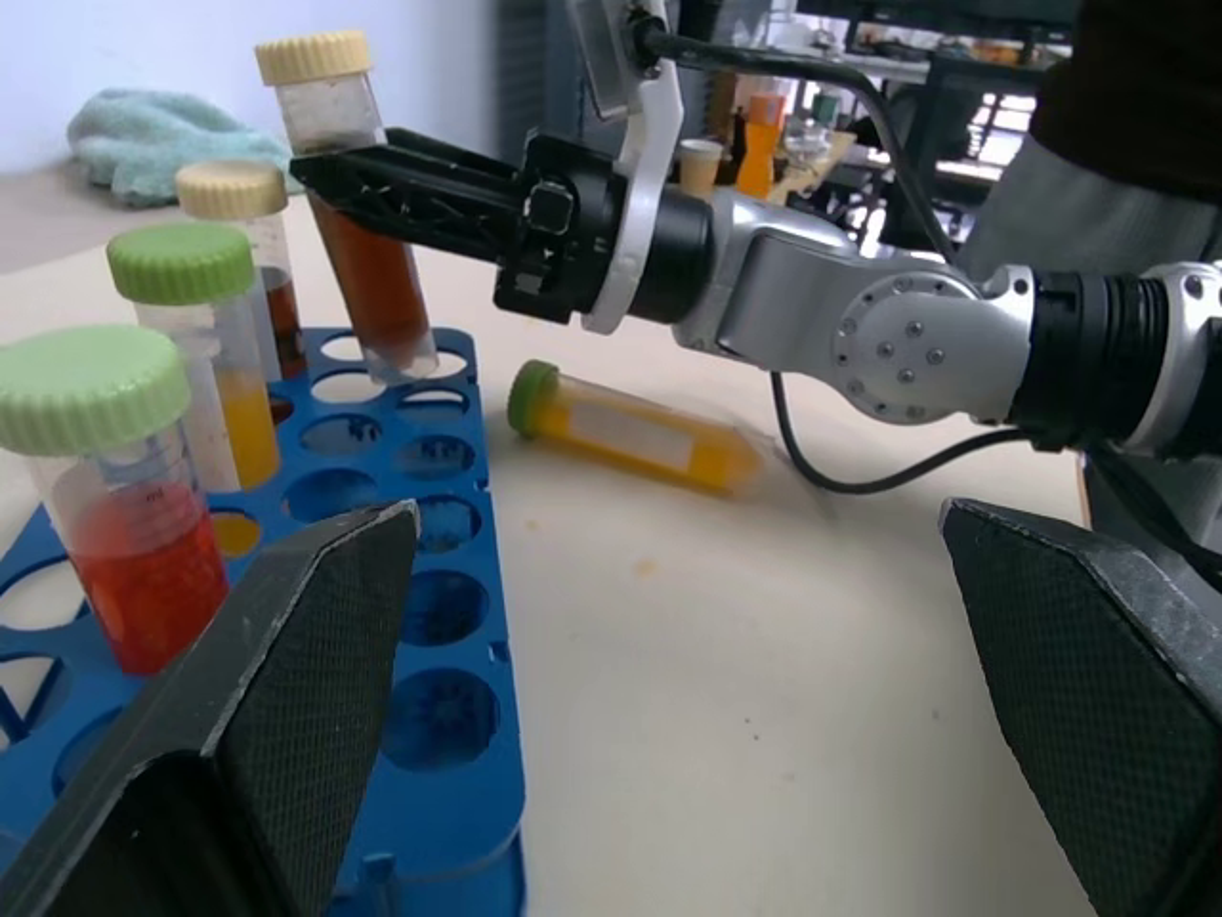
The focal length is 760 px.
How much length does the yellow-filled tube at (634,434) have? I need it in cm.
approximately 11.0 cm

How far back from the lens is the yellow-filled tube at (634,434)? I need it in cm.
approximately 32.5 cm

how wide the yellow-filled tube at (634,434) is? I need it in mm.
approximately 32 mm

